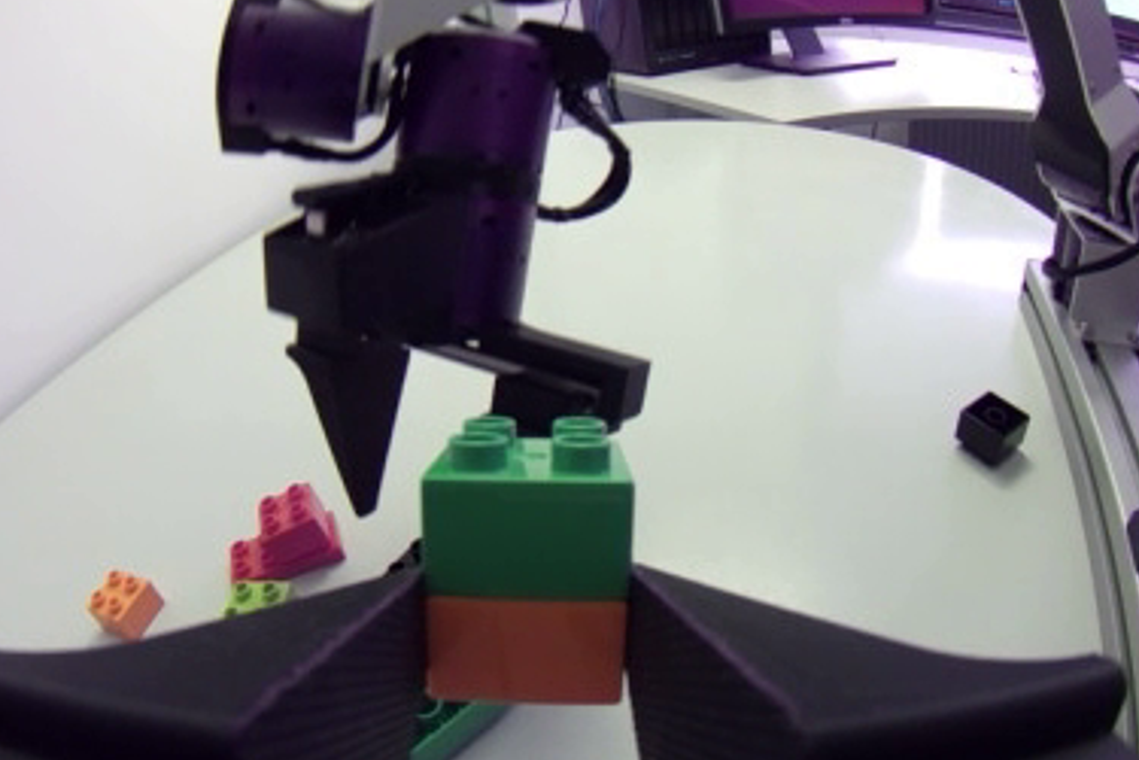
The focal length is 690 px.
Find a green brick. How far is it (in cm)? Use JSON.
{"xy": [530, 515], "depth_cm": 10.1}
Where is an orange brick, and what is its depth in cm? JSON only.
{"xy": [526, 649], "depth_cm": 10.5}
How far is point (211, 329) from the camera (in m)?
0.624
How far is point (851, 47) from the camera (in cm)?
137.6
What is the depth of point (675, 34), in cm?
125.4
